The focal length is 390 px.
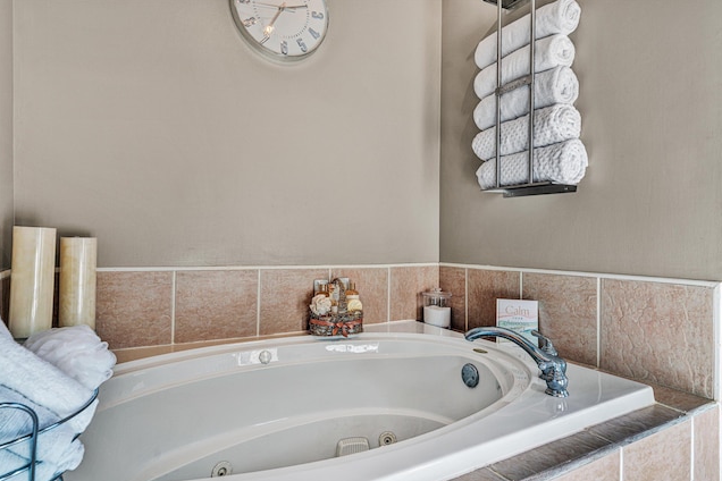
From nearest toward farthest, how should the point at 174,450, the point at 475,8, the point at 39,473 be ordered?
the point at 39,473
the point at 174,450
the point at 475,8

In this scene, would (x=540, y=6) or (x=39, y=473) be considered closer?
(x=39, y=473)

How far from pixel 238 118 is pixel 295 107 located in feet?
0.72

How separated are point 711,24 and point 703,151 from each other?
0.31 metres

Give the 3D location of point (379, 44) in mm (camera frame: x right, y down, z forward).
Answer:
(78, -820, 1627)

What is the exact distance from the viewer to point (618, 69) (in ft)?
3.68

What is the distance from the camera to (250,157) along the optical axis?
1.36m

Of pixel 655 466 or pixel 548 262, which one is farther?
pixel 548 262

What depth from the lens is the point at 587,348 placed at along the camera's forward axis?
1163mm

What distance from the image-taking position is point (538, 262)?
134 cm

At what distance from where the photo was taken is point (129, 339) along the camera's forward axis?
1.17m

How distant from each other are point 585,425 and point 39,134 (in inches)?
59.8

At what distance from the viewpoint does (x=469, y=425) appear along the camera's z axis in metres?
0.71

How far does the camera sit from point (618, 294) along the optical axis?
1.10 meters

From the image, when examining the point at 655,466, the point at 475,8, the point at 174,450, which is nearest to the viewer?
the point at 655,466

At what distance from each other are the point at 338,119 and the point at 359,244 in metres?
0.50

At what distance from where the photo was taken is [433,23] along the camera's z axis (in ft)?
5.79

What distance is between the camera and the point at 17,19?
1.06 m

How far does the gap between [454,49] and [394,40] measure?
0.27m

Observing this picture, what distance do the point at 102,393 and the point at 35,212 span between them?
551mm

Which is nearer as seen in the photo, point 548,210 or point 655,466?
point 655,466

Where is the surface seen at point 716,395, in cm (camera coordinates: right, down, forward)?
(83, 36, 90)

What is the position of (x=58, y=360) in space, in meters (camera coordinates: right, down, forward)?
(-0.51, 0.20, 0.65)
